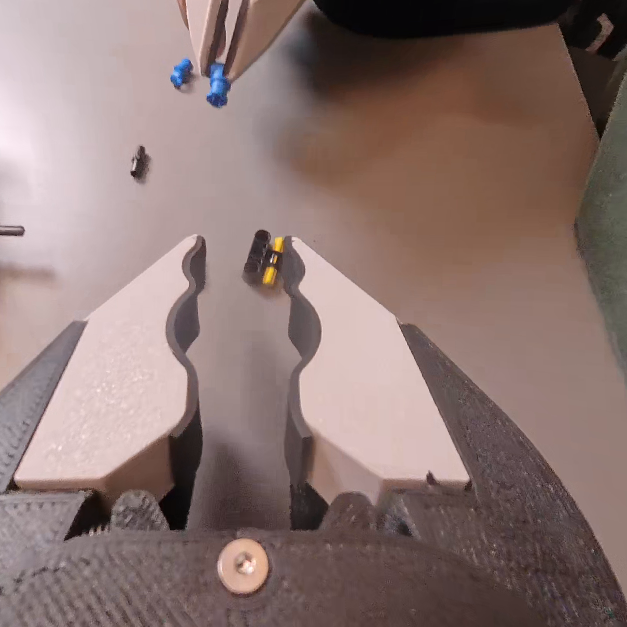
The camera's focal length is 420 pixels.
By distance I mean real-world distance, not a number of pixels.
Input: Point x=102, y=384 from point x=556, y=369, distance? Roughly is fine.
Output: 7 in
Input: From this vantage point, how far off is point x=602, y=147? Roughly is fine.
Output: 9 in
Input: From the viewpoint of this shot, is point x=439, y=387 under 5 in away? Answer yes or no.
Output: yes
Input: Please report the distance between the lens and point x=102, y=384. Roughly is fine.
Output: 3 in
